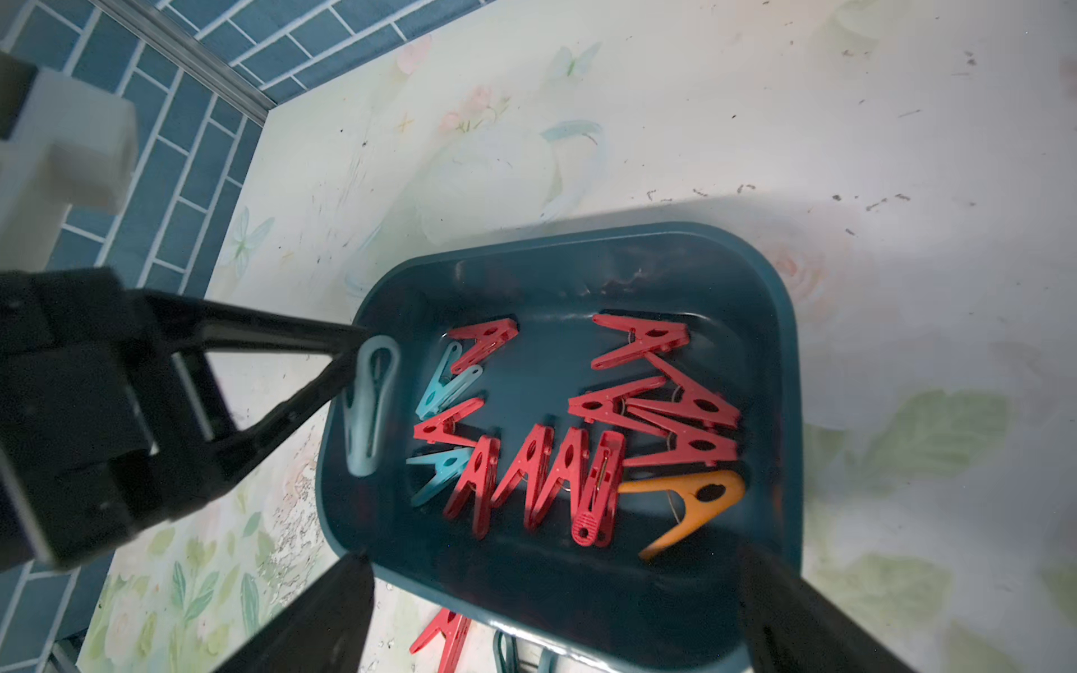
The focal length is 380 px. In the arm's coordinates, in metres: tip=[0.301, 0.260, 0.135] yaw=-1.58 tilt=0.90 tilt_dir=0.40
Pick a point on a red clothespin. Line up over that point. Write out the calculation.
Red clothespin: at (652, 335)
Spot straight below the gripper: (651, 528)
Gap right in the picture ≈ 0.010 m
Gap up in the picture ≈ 0.097 m
Picture right, in the arm's axes = (cos(yaw), sin(yaw)) = (cos(-1.58), sin(-1.58)) = (-0.009, -1.000)
Picture up, in the arm's axes = (-sin(yaw), cos(yaw)) = (1.000, -0.009)
Move = gap right × picture right + gap up × picture up = 0.010 × (-0.009, -1.000) + 0.097 × (1.000, -0.009) = (0.097, -0.011) m
Target = tip + move = (0.301, 0.260) + (0.097, -0.011) = (0.398, 0.249) m
Distance to move = √(0.097² + (-0.011)²) = 0.098 m
Lined up to begin with (within 0.02 m)? 0.098 ≥ 0.02, so no
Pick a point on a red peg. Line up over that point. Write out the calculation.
Red peg: at (450, 625)
Spot straight below the gripper: (651, 528)
Gap right in the picture ≈ -0.120 m
Gap up in the picture ≈ -0.053 m
Picture right, in the arm's axes = (cos(yaw), sin(yaw)) = (cos(-1.58), sin(-1.58)) = (-0.009, -1.000)
Picture up, in the arm's axes = (-sin(yaw), cos(yaw)) = (1.000, -0.009)
Move = gap right × picture right + gap up × picture up = -0.120 × (-0.009, -1.000) + (-0.053) × (1.000, -0.009) = (-0.052, 0.120) m
Target = tip + move = (0.301, 0.260) + (-0.052, 0.120) = (0.249, 0.380) m
Distance to move = √((-0.052)² + 0.120²) = 0.131 m
Lined up to begin with (within 0.02 m)? 0.131 ≥ 0.02, so no
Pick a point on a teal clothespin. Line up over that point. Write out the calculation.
Teal clothespin: at (450, 461)
Spot straight below the gripper: (651, 528)
Gap right in the picture ≈ -0.129 m
Gap up in the picture ≈ 0.035 m
Picture right, in the arm's axes = (cos(yaw), sin(yaw)) = (cos(-1.58), sin(-1.58)) = (-0.009, -1.000)
Picture up, in the arm's axes = (-sin(yaw), cos(yaw)) = (1.000, -0.009)
Move = gap right × picture right + gap up × picture up = -0.129 × (-0.009, -1.000) + 0.035 × (1.000, -0.009) = (0.036, 0.129) m
Target = tip + move = (0.301, 0.260) + (0.036, 0.129) = (0.337, 0.389) m
Distance to move = √(0.036² + 0.129²) = 0.134 m
Lined up to begin with (within 0.02 m)? 0.134 ≥ 0.02, so no
